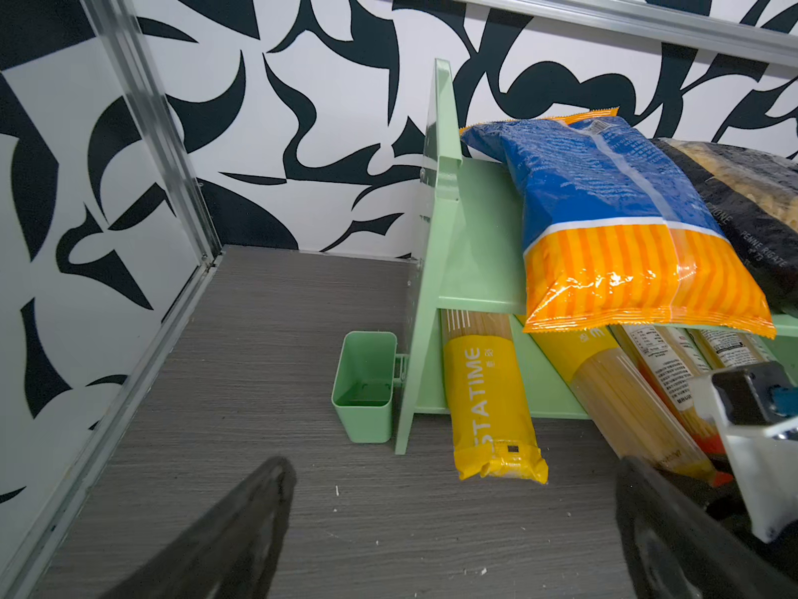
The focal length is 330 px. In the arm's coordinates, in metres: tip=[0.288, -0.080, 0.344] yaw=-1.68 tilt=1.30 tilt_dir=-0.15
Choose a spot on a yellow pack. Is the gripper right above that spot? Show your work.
Yellow pack: pixel (488, 400)
Spot straight below the gripper: below the image
Gap right in the image ≈ 0.065 m
Gap up in the image ≈ 0.125 m
Image right, in the arm's axes = (cos(yaw), sin(yaw)) = (cos(-1.68), sin(-1.68)) = (-0.109, -0.994)
Image up, in the arm's axes = (-sin(yaw), cos(yaw)) = (0.994, -0.109)
Move = gap right × image right + gap up × image up = 0.065 × (-0.109, -0.994) + 0.125 × (0.994, -0.109) = (0.117, -0.078) m
Goal = tip + move = (0.288, -0.080) + (0.117, -0.078) = (0.405, -0.158) m
Length of the move = √(0.117² + (-0.078)²) = 0.141 m
Lined up (within 0.02 m)? 0.141 ≥ 0.02, so no
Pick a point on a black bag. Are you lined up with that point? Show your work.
Black bag: pixel (767, 243)
Spot straight below the gripper: below the image
Gap right in the image ≈ 0.257 m
Gap up in the image ≈ 0.178 m
Image right, in the arm's axes = (cos(yaw), sin(yaw)) = (cos(-1.68), sin(-1.68)) = (-0.109, -0.994)
Image up, in the arm's axes = (-sin(yaw), cos(yaw)) = (0.994, -0.109)
Move = gap right × image right + gap up × image up = 0.257 × (-0.109, -0.994) + 0.178 × (0.994, -0.109) = (0.149, -0.275) m
Goal = tip + move = (0.288, -0.080) + (0.149, -0.275) = (0.437, -0.355) m
Length of the move = √(0.149² + (-0.275)²) = 0.313 m
Lined up (within 0.02 m)? 0.313 ≥ 0.02, so no
